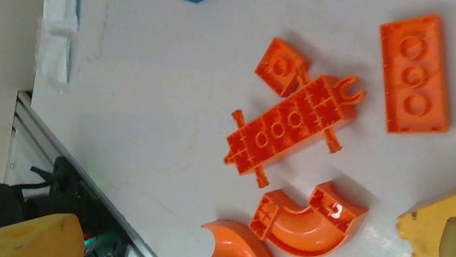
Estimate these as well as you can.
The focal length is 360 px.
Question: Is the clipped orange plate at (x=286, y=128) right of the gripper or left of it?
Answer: Right.

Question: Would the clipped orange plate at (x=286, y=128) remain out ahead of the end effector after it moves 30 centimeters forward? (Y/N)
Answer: N.

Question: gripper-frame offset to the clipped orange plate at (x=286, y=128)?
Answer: 1.7 centimeters to the right, 5.2 centimeters down, 14.2 centimeters forward.

